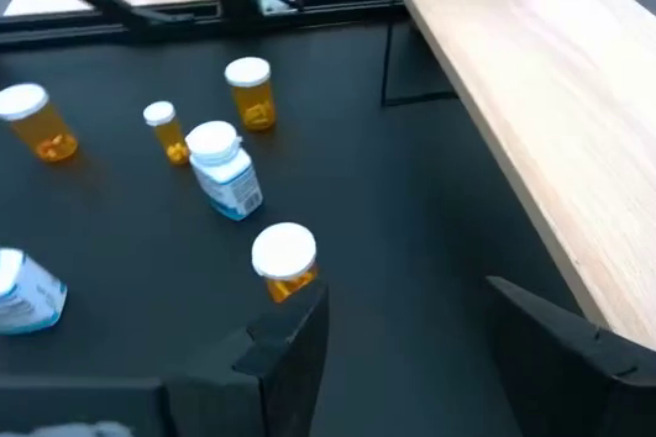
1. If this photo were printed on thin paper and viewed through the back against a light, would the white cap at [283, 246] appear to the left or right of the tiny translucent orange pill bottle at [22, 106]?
left
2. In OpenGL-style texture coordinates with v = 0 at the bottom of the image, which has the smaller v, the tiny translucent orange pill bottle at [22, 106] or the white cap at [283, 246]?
the white cap
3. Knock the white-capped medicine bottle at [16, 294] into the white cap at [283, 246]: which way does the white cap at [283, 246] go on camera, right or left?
right
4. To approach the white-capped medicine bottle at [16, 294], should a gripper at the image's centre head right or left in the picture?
left
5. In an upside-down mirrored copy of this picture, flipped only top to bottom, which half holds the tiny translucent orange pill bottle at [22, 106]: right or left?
left
